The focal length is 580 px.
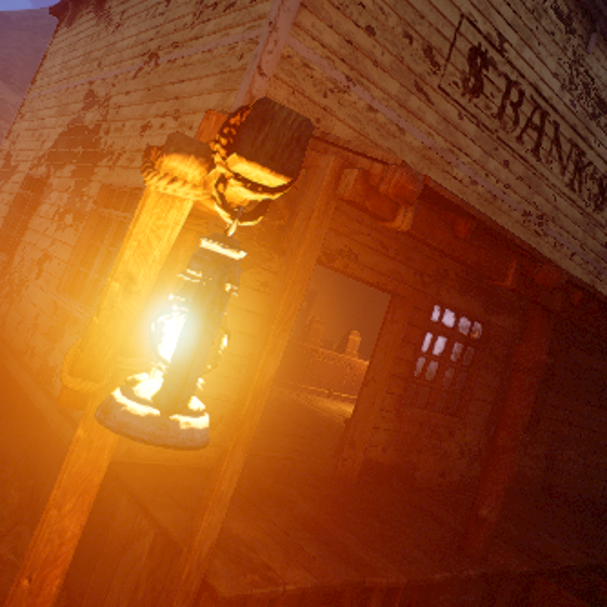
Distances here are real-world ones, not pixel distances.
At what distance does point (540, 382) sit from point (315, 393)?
525cm

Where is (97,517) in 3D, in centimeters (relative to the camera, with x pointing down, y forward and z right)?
(160, 498, -154)

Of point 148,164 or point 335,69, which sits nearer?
point 148,164

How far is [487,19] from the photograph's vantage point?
22.5 feet

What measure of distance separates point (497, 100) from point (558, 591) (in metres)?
5.72

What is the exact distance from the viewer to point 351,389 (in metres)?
13.8

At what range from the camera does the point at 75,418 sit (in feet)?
19.3

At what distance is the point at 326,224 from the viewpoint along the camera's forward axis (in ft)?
12.2

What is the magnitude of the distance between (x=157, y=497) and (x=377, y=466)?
3.19 meters

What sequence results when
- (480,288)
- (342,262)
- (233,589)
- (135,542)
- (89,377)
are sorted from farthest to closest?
(480,288) → (342,262) → (135,542) → (233,589) → (89,377)

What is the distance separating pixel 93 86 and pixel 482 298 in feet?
22.3

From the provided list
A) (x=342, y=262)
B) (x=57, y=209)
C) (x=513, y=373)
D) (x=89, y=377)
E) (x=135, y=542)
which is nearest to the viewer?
(x=89, y=377)

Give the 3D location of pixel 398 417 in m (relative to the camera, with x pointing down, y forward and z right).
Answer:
(1.35, 7.25, 1.21)

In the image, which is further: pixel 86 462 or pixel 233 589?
pixel 233 589

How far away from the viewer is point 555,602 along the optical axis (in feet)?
19.2

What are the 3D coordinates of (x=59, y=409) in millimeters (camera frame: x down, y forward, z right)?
(955, 6031, -2260)

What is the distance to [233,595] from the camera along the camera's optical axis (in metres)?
3.75

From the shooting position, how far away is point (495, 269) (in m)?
4.53

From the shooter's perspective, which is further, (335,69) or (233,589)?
(335,69)

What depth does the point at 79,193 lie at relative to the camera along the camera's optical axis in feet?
26.3

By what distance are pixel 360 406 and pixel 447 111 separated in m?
3.71

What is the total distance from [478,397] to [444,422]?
85 centimetres

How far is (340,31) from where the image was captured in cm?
565
